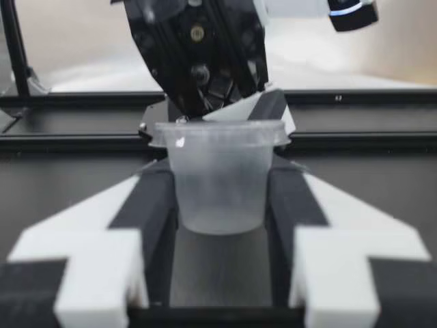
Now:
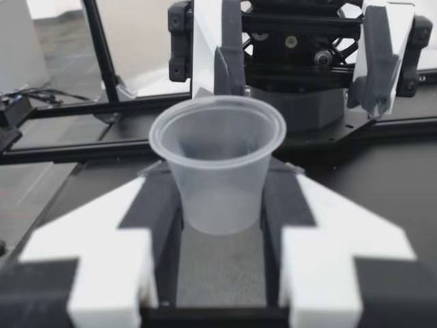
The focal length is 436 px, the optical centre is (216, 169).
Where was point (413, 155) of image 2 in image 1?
[324, 166]
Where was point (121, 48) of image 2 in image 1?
[37, 41]
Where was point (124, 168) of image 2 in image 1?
[25, 164]
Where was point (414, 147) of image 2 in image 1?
[325, 159]
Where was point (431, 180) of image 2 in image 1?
[339, 190]
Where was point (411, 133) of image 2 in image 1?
[323, 146]
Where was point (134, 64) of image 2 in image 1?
[51, 59]
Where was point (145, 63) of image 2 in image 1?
[63, 59]
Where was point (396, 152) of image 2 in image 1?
[308, 162]
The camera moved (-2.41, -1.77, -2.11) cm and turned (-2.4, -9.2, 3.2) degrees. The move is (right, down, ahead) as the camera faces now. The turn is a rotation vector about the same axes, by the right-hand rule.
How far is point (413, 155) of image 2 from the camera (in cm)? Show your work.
In image 1: (324, 166)
Lens distortion: small
Without the rotation = (324, 166) rotated by (2.4, 9.2, -3.2) degrees = (401, 139)
Shift in y = 139 - 155 = -16 px
Pixels from centre = 139 - 169 = -30 px
Depth = (focal length · move down - pixels from centre · move ahead) / shift = (436 · (-1.77) - (-30) · (-2.11)) / (-16) = (-771.72 - 63.3) / (-16) = -835.02 / (-16) = 52.2 cm
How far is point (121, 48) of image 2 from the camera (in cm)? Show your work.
In image 1: (37, 41)
Lens distortion: small
Without the rotation = (37, 41) rotated by (2.4, 9.2, -3.2) degrees = (106, 36)
Shift in x = 106 - 121 = -15 px
Pixels from centre = 106 - 216 = -110 px
Depth = (focal length · move right - pixels from centre · move ahead) / shift = (436 · (-2.41) - (-110) · (-2.11)) / (-15) = (-1050.76 - 232.1) / (-15) = -1282.86 / (-15) = 85.5 cm
